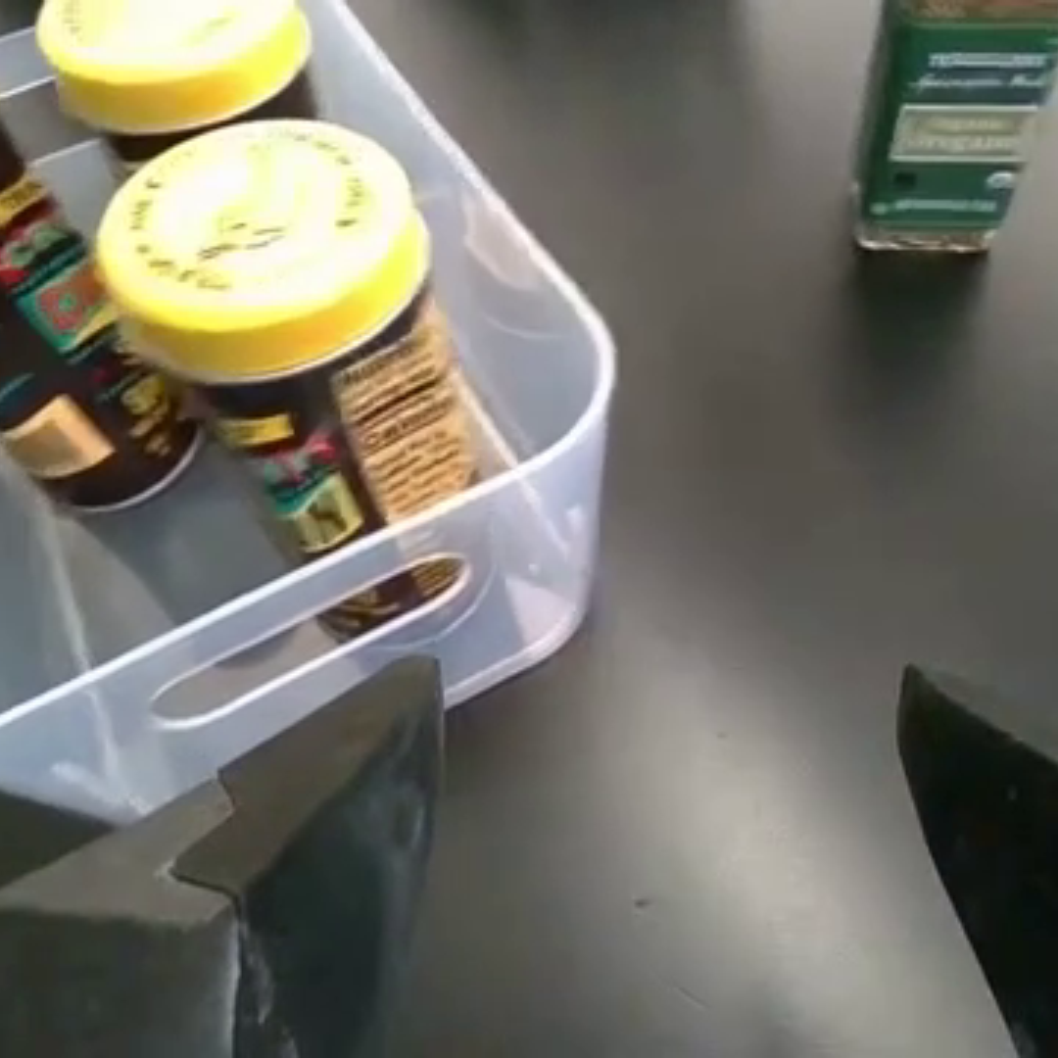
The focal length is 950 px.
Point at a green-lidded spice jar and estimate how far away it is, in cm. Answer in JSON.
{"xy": [965, 63], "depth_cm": 24.4}
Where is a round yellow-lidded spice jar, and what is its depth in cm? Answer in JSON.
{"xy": [265, 265], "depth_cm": 14.3}
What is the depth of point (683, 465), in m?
0.261
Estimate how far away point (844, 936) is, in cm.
19.4
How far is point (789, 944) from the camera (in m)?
0.194
